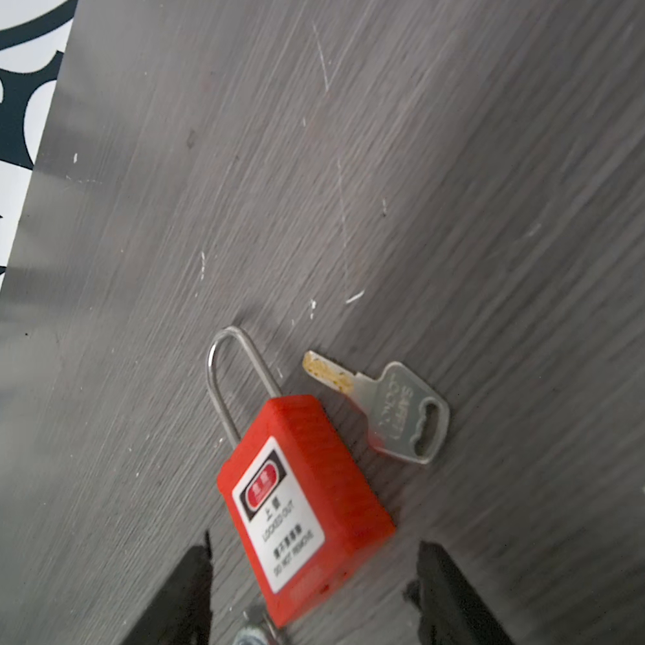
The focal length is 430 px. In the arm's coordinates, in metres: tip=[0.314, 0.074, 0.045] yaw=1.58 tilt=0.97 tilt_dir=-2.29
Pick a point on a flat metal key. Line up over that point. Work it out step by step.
Flat metal key: at (406, 419)
Going straight down, the gripper lands at: (358, 548)
Offset right in the image: about 0.003 m
Offset up in the image: about 0.027 m
Image right, in the arm's axes = (cos(yaw), sin(yaw)) = (cos(1.58), sin(1.58)) = (-0.009, 1.000)
Image up, in the arm's axes = (-sin(yaw), cos(yaw)) = (-1.000, -0.009)
Move = offset right * image right + offset up * image up = 0.003 * (-0.009, 1.000) + 0.027 * (-1.000, -0.009) = (-0.027, 0.003) m
New position = tip + move = (0.314, 0.074) + (-0.027, 0.003) = (0.287, 0.077) m
Distance to move = sqrt((-0.027)^2 + 0.003^2) = 0.027 m
Lined up to begin with (within 0.02 m)? 0.027 >= 0.02, so no
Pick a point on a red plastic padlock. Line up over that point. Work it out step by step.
Red plastic padlock: at (299, 503)
Going straight down, the gripper lands at: (358, 548)
Offset right in the image: about -0.016 m
Offset up in the image: about 0.007 m
Image right, in the arm's axes = (cos(yaw), sin(yaw)) = (cos(1.58), sin(1.58)) = (-0.009, 1.000)
Image up, in the arm's axes = (-sin(yaw), cos(yaw)) = (-1.000, -0.009)
Move = offset right * image right + offset up * image up = -0.016 * (-0.009, 1.000) + 0.007 * (-1.000, -0.009) = (-0.007, -0.016) m
New position = tip + move = (0.314, 0.074) + (-0.007, -0.016) = (0.307, 0.058) m
Distance to move = sqrt((-0.007)^2 + (-0.016)^2) = 0.017 m
Lined up to begin with (within 0.02 m)? 0.017 < 0.02, so yes
